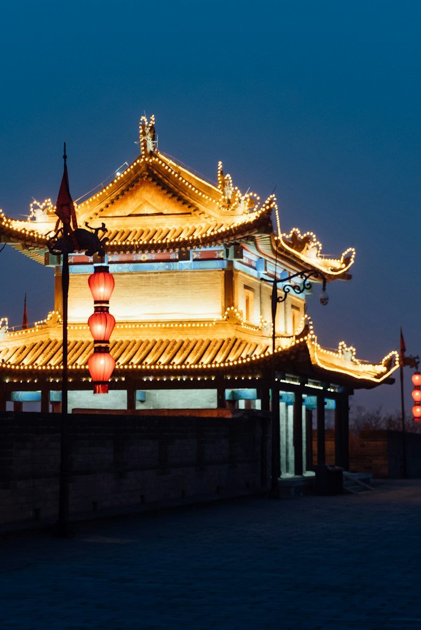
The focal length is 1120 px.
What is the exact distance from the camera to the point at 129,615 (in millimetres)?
10773

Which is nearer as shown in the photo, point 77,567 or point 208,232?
point 77,567

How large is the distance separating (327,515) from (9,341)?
19.7 m

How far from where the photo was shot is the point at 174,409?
39.1 metres

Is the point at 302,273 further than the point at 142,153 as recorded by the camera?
No

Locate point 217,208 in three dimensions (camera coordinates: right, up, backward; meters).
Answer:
(0.25, 3.85, -40.49)

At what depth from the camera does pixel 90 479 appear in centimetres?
2279

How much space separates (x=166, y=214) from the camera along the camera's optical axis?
1629 inches

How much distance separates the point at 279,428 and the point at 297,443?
13.1 ft

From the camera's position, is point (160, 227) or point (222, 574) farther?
point (160, 227)

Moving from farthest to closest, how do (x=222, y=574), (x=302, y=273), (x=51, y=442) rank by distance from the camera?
(x=302, y=273) → (x=51, y=442) → (x=222, y=574)

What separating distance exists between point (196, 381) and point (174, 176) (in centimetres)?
770

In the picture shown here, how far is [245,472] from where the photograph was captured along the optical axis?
3283 cm

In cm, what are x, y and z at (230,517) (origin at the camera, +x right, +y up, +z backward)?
(44, -432, -2414)

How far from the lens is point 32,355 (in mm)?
40618

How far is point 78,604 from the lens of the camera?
11.4 metres

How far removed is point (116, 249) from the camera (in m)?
41.0

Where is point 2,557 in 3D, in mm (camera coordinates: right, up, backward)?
(-2867, -3349, -15663)

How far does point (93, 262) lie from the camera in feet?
138

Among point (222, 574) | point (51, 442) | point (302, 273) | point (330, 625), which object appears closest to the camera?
point (330, 625)

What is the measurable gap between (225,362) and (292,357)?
2.41 metres

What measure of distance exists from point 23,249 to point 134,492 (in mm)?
20079

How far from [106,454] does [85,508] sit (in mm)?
1489
